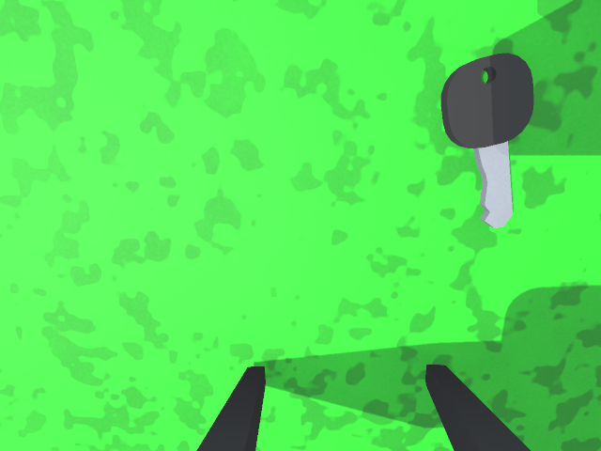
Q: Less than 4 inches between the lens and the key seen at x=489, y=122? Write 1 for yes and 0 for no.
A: 1
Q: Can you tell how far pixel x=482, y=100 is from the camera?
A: Approx. 3.1 inches
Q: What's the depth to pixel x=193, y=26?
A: Approx. 3.1 inches
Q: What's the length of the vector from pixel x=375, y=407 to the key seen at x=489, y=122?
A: Approx. 3.9 inches
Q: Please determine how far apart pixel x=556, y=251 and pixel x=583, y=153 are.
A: Approx. 1.2 inches
